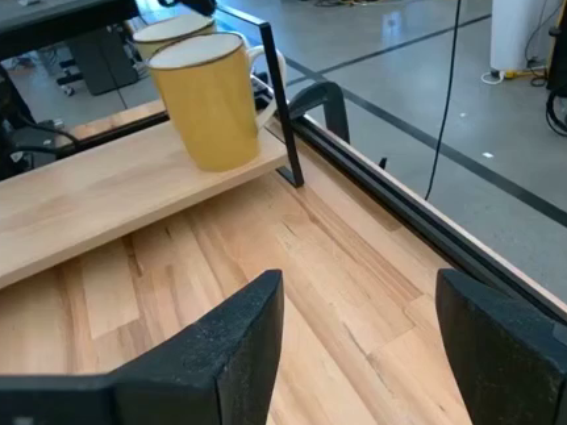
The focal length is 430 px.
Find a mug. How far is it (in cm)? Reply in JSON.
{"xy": [200, 69], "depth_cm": 37.9}
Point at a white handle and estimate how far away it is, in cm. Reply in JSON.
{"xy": [255, 50], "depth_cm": 41.7}
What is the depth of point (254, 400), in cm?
7.9
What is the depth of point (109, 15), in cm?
85.1
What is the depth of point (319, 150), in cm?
54.3
